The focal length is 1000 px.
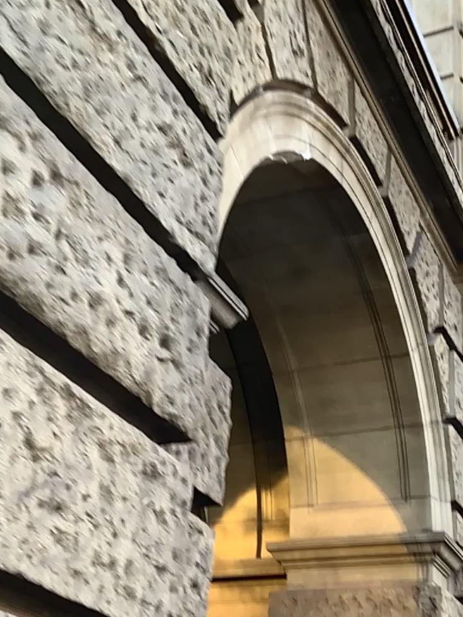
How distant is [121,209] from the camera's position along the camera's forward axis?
2.45m

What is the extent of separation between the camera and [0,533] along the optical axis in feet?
6.09

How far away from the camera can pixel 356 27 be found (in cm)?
496

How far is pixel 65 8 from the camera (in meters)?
2.36

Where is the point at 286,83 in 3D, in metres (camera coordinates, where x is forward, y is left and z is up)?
(4.28, -0.23, 0.95)

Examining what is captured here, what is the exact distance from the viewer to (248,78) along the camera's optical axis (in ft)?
12.3

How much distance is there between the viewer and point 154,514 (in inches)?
95.2

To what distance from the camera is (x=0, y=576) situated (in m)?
1.91

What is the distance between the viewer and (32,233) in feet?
6.78

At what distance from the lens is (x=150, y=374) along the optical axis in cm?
244
